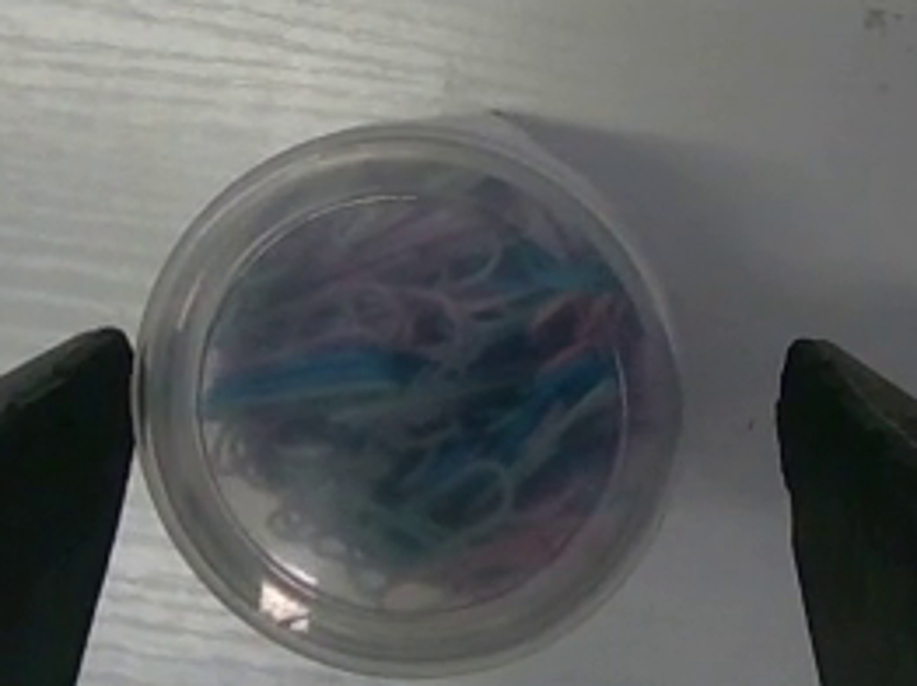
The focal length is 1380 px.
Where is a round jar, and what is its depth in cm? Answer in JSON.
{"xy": [411, 393], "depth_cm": 13.6}
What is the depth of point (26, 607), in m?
0.12
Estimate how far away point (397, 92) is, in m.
0.19
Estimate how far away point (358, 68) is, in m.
0.19
